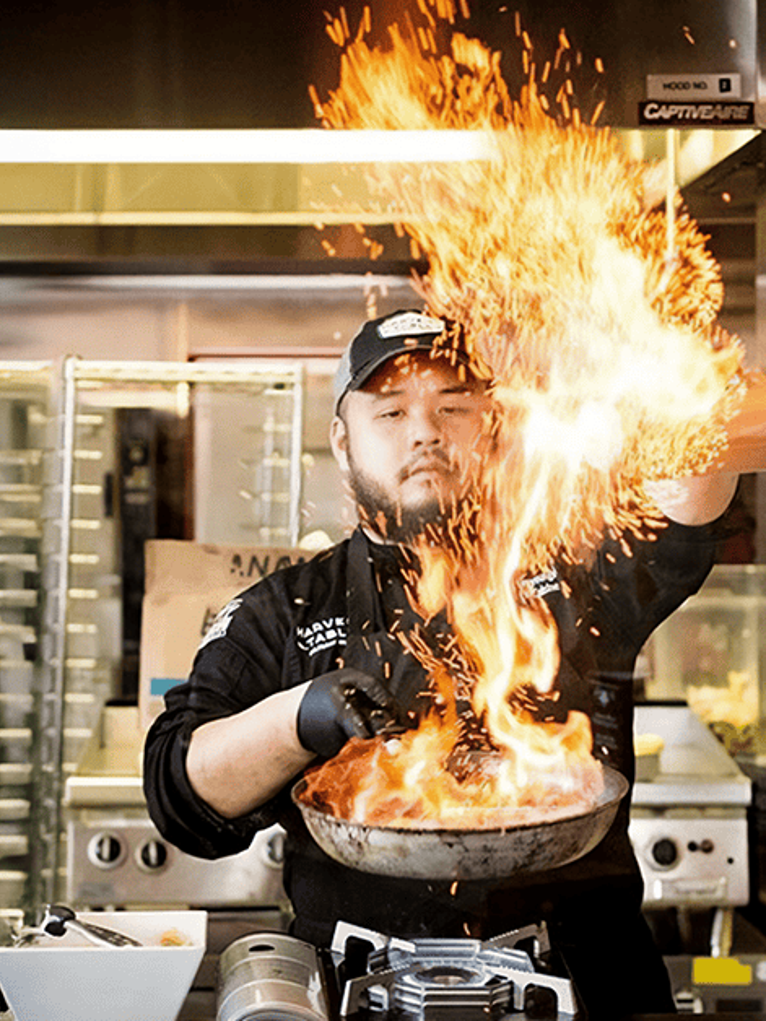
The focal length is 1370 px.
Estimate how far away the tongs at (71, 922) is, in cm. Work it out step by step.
Edges: (12, 941), (141, 942)
True span ~ 18.9 cm
Span in pixels = sqrt((141 - 12)**2 + (942 - 941)**2) = 129 px
Depth = focal length * true span / span in pixels = 1370 * 18.9 / 129 = 200.7 cm
